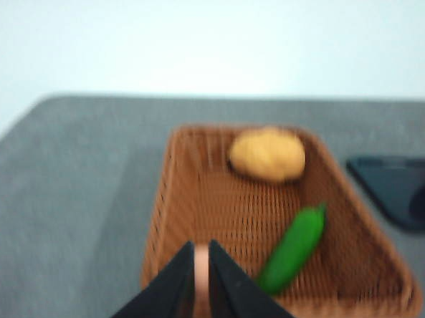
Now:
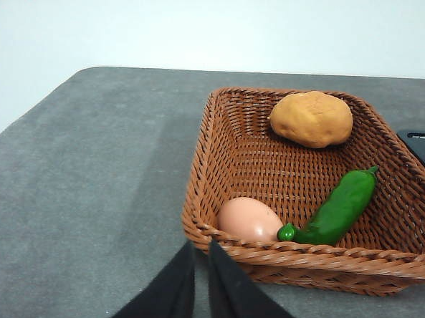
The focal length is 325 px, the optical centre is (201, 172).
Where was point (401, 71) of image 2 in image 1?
[353, 96]
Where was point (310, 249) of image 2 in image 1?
hidden
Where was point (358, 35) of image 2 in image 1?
[312, 64]
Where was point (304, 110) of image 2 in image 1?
[259, 149]
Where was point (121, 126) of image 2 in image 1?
[84, 162]
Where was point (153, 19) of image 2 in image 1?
[115, 49]
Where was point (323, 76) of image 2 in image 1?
[281, 101]
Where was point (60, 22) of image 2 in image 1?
[19, 52]
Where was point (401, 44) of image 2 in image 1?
[351, 71]
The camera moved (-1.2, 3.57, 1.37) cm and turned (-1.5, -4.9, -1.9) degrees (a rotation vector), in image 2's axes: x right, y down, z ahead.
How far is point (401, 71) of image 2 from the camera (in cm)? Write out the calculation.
In image 1: (353, 96)
Lens distortion: small
Corrected for the turn = (353, 96) rotated by (1.5, 4.9, 1.9) degrees = (392, 89)
Disparity in y = 89 − 71 = 18 px
Pixels from centre = 89 − 172 = -83 px
Depth = (focal length × move down − pixels from centre × move ahead) / disparity = (325 × 3.57 − (-83) × 1.37) / 18 = (1160.25 − (-113.71)) / 18 = 1273.96 / 18 = 70.8 cm
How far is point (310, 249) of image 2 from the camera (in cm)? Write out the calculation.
In image 1: hidden, so can't triangulate
Depth by eye ≈ 19.7 cm
